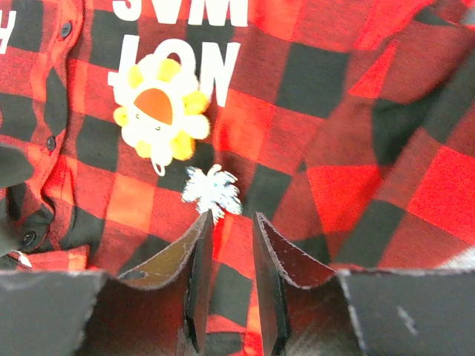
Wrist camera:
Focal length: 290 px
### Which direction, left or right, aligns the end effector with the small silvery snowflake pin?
left

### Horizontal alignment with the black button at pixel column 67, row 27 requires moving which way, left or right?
left

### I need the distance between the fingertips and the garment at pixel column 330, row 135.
7.3 cm

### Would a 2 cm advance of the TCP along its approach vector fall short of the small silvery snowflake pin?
yes

